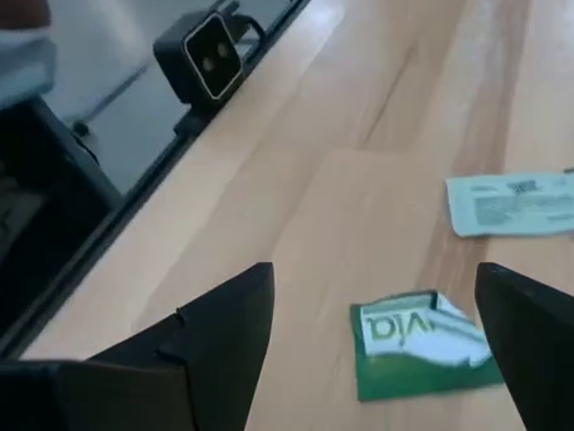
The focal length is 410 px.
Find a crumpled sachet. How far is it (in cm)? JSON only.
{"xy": [424, 345], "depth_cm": 15.2}
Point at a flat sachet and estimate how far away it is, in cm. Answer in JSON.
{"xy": [523, 201], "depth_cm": 18.5}
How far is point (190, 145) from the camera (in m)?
0.257
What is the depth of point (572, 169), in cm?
19.2
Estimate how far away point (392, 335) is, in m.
0.156
